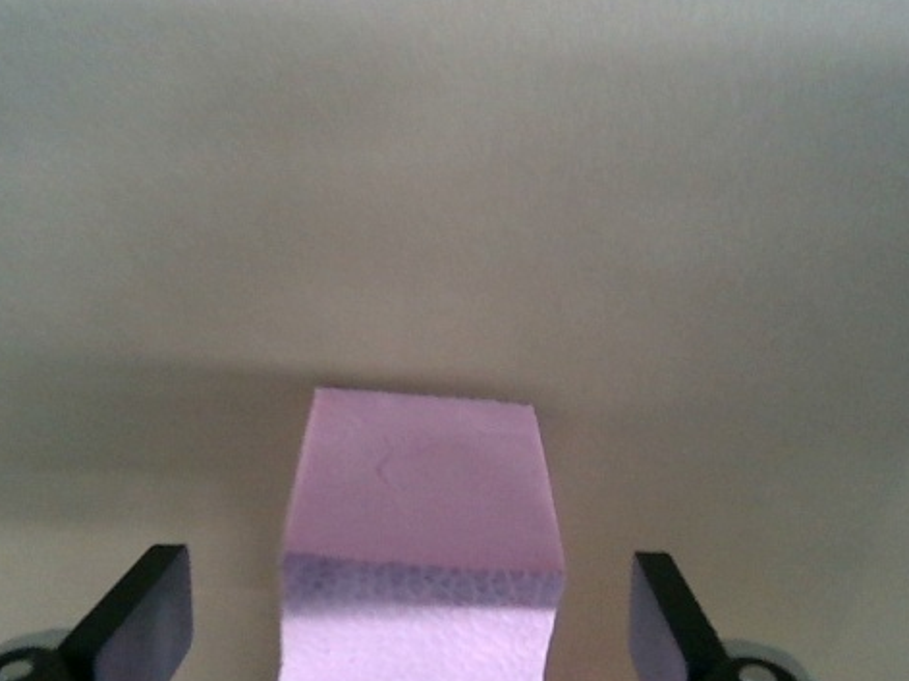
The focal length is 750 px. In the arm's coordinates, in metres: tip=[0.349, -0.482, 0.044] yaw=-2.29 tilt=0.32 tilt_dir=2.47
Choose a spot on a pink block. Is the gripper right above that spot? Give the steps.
Pink block: pixel (417, 494)
Where the gripper would land: (412, 589)
Offset right in the picture: about 0.001 m
Offset up in the picture: about 0.016 m
Picture right, in the arm's axes = (cos(yaw), sin(yaw)) = (cos(-2.29), sin(-2.29)) = (-0.659, -0.752)
Picture up, in the arm's axes = (-sin(yaw), cos(yaw)) = (0.752, -0.659)
Move = offset right * picture right + offset up * picture up = 0.001 * (-0.659, -0.752) + 0.016 * (0.752, -0.659) = (0.011, -0.011) m
Target = tip + move = (0.349, -0.482) + (0.011, -0.011) = (0.360, -0.493) m
Distance to move = sqrt(0.011^2 + (-0.011)^2) = 0.016 m
Lined up (within 0.02 m)? 0.016 < 0.02, so yes
